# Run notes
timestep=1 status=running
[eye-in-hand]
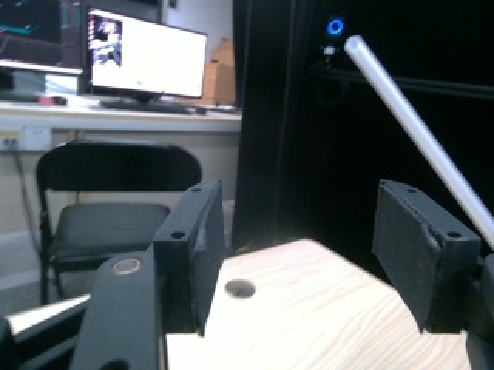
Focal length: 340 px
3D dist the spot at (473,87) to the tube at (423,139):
110.1 cm.
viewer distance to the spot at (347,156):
165.1 cm.
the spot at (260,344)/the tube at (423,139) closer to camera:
The tube at (423,139).
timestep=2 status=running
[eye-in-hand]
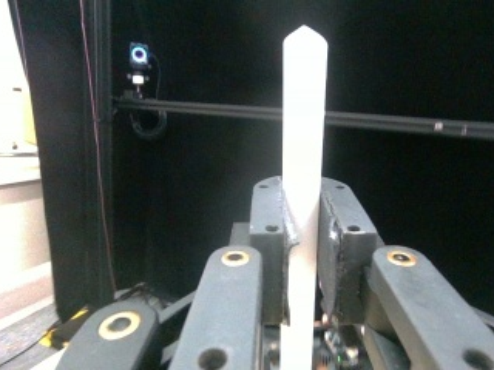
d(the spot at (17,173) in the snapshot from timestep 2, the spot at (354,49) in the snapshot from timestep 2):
147.2 cm.
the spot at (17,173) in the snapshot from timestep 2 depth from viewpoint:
150.2 cm.
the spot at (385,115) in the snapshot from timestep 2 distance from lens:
113.0 cm.
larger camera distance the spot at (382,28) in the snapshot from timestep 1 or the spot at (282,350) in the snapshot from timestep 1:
The spot at (382,28) in the snapshot from timestep 1.
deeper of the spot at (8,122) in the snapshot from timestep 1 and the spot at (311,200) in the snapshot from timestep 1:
The spot at (311,200) in the snapshot from timestep 1.
